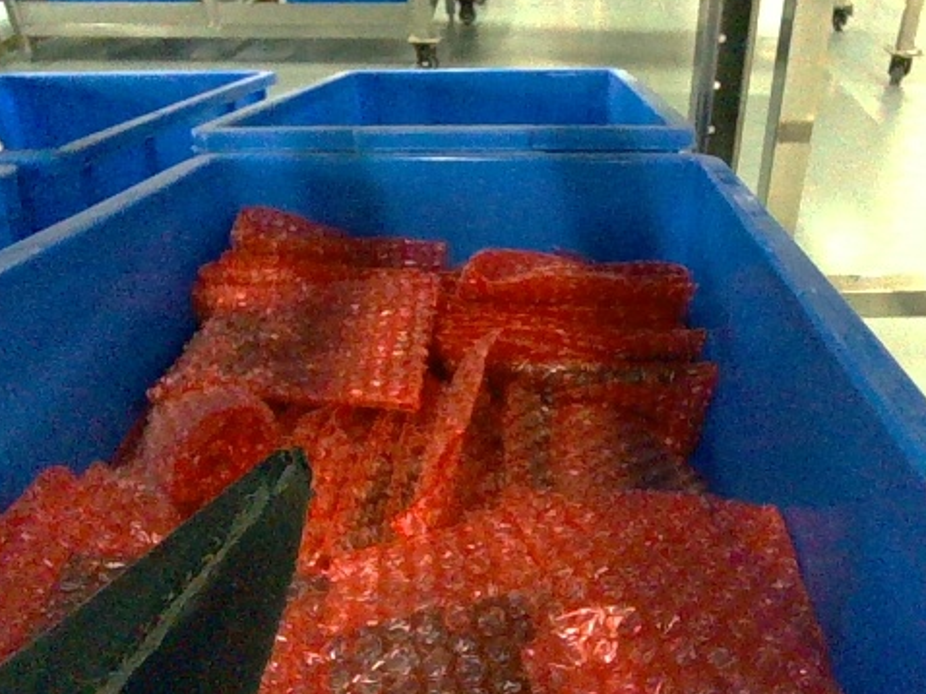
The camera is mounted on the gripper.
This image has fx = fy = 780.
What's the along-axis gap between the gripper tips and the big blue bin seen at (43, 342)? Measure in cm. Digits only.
20.1
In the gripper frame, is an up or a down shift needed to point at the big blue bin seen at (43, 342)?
down
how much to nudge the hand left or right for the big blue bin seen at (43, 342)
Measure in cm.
23.2 left
